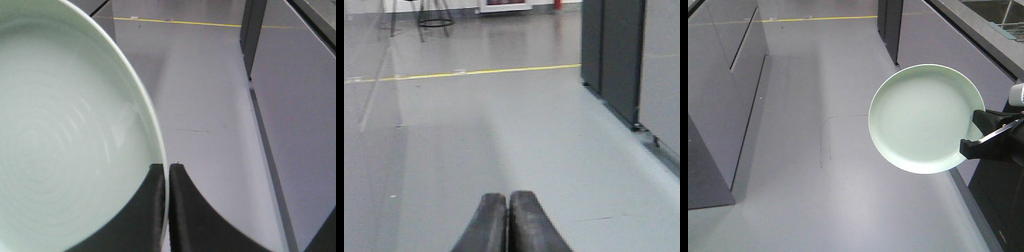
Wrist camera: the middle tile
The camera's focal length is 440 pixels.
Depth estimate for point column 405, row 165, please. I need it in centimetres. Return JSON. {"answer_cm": 214.4}
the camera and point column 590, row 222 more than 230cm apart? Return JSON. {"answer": false}
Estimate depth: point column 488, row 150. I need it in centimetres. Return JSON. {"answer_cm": 227.7}
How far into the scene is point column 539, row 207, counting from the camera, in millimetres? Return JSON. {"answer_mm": 108}
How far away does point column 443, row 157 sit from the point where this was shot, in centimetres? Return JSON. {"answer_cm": 221.5}
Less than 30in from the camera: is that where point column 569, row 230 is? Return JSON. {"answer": false}
